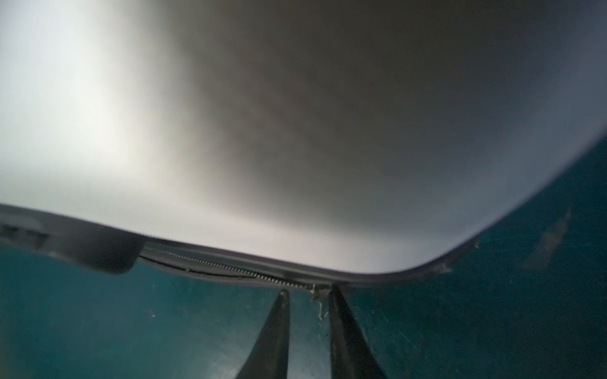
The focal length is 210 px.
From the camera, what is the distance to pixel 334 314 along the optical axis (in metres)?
0.085

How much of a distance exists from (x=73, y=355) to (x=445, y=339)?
0.365m

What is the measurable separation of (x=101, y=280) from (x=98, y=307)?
28 mm

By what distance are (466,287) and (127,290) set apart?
33.5 cm

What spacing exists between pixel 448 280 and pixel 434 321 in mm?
30

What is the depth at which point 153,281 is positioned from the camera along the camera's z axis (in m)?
0.236

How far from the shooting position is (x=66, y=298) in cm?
26.2

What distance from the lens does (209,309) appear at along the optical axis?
20.7 centimetres

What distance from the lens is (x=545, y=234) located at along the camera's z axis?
0.515 ft

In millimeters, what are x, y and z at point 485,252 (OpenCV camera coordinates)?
(139, 54, 163)

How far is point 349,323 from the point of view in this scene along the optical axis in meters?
0.069

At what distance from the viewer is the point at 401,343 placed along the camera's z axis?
157mm

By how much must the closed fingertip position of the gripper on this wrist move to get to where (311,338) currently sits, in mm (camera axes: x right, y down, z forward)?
(7, 74, 79)

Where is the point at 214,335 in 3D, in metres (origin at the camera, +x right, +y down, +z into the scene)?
(-0.083, 0.138, 0.196)

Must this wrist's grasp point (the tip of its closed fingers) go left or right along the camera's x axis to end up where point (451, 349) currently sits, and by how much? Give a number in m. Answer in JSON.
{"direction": "right", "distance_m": 0.103}

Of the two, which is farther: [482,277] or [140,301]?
[140,301]

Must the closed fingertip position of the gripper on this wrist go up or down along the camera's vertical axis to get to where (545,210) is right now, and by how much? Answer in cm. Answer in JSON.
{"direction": "up", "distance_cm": 2.6}

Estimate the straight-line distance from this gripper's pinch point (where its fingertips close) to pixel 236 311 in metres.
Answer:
0.139

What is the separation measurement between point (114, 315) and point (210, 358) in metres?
0.134

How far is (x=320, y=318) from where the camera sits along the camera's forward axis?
0.177 metres

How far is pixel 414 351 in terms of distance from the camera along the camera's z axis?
153mm

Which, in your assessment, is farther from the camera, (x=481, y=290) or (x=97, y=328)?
(x=97, y=328)

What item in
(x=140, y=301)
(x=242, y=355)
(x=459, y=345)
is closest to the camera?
(x=459, y=345)

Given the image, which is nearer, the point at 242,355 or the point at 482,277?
the point at 482,277

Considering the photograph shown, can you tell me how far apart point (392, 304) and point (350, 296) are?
3.2 cm

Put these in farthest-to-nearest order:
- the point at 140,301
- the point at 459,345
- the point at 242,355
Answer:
the point at 140,301 > the point at 242,355 > the point at 459,345

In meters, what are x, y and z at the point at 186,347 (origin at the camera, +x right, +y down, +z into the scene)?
(-0.110, 0.150, 0.199)
